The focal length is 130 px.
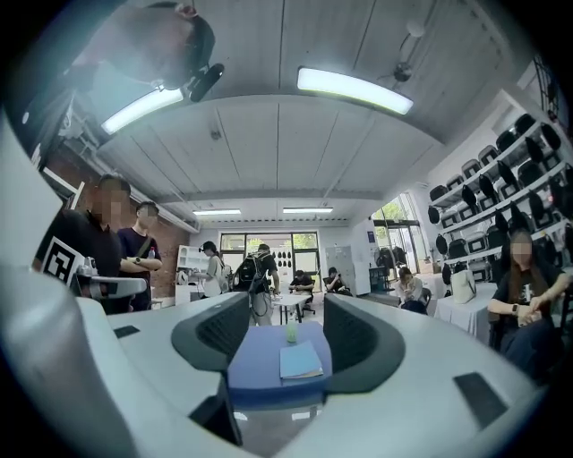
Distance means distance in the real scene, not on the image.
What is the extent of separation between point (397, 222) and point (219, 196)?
705.2 centimetres

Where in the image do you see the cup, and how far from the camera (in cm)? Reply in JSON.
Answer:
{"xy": [292, 333], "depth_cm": 62.1}

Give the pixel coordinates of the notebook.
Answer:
[299, 360]

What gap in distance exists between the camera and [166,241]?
334.1 cm

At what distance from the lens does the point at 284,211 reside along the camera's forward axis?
3246mm

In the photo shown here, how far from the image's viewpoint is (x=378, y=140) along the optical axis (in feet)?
5.464

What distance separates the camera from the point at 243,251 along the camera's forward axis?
488.0 centimetres

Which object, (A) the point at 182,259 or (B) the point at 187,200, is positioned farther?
(A) the point at 182,259

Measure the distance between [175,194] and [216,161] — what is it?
6.059 feet

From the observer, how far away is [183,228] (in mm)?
4126

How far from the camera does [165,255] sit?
3.193 meters

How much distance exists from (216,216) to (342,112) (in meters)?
4.451

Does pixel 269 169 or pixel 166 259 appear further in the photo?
pixel 166 259

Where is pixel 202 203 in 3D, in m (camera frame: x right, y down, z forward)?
(-2.293, -0.660, 3.467)

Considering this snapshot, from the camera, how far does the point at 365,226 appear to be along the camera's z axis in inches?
199.57

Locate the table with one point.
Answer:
(254, 371)

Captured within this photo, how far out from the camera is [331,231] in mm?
4975

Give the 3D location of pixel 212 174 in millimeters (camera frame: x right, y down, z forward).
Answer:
(-1415, -1033, 2411)

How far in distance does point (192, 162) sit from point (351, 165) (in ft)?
9.554
